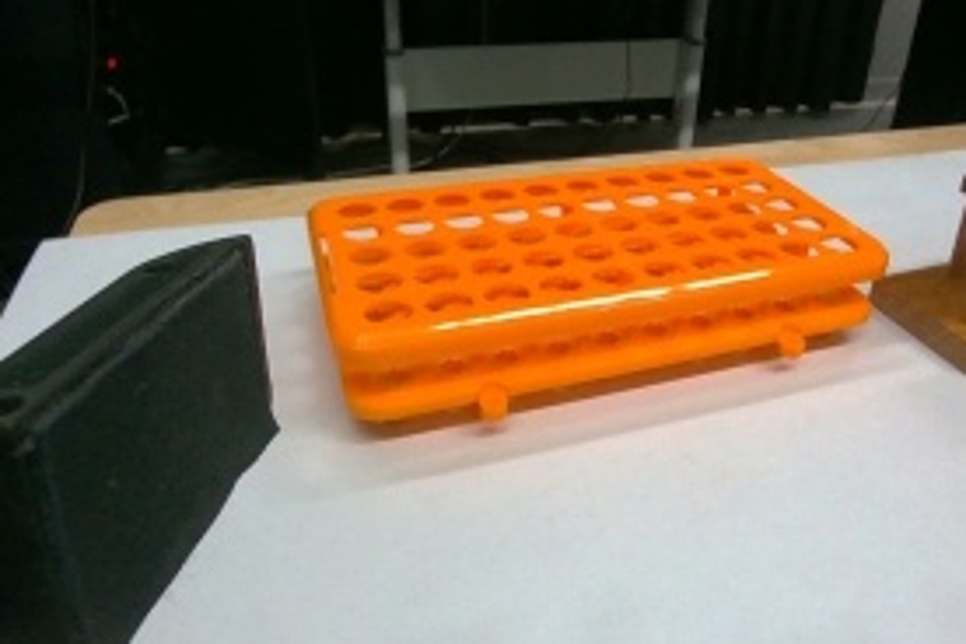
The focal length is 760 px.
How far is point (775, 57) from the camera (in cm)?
255.6
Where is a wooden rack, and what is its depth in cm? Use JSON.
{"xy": [946, 299], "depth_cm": 37.1}
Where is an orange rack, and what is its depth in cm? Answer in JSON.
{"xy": [516, 285], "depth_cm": 30.2}
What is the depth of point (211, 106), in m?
1.841
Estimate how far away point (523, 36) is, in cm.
213.7
